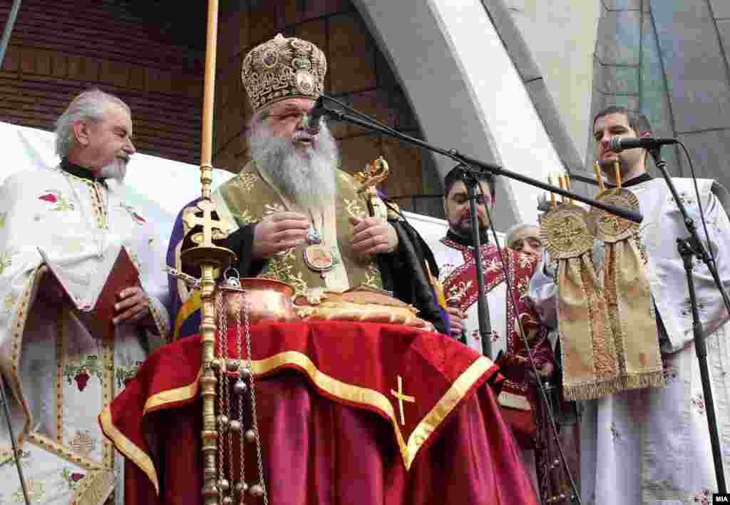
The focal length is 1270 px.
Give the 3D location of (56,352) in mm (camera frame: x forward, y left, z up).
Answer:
(4520, 1097, -356)

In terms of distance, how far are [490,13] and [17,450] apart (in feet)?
19.5

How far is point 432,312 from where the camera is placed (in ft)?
14.2

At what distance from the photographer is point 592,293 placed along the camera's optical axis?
504 centimetres

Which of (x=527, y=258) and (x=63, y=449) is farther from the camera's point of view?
(x=527, y=258)

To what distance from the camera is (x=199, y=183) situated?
21.0 ft

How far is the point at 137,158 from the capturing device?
6.39m

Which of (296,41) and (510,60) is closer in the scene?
(296,41)

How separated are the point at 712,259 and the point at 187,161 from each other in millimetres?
5017

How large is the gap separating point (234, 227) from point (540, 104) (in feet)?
15.7

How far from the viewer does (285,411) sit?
3498 millimetres

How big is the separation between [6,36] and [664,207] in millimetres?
2907

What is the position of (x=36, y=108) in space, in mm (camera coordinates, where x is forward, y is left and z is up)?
(8242, 2131, 932)

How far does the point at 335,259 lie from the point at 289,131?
619 millimetres

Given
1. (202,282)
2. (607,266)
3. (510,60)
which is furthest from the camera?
(510,60)

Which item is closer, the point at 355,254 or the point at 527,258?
the point at 355,254

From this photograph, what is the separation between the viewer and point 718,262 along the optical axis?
5043 millimetres

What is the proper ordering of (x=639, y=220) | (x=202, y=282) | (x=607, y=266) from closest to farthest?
1. (x=202, y=282)
2. (x=639, y=220)
3. (x=607, y=266)

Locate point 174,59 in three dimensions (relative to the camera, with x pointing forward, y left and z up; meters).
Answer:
(9.14, 1.37, 1.39)

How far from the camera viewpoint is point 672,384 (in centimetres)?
487

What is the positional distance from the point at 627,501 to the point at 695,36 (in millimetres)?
5077

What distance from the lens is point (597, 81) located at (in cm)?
908

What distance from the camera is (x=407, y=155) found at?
28.7 ft
